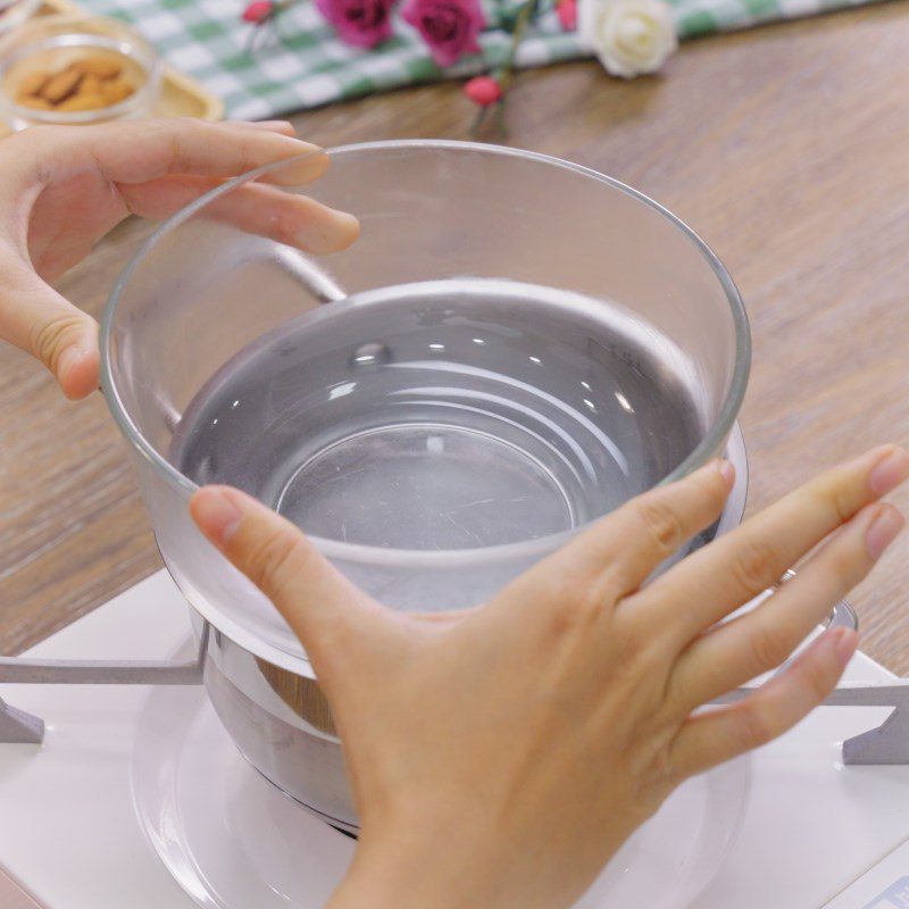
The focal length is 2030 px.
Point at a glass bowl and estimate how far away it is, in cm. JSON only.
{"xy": [419, 368], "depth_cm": 70.4}
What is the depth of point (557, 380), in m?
0.692
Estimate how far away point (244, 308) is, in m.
0.684
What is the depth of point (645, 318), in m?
0.664
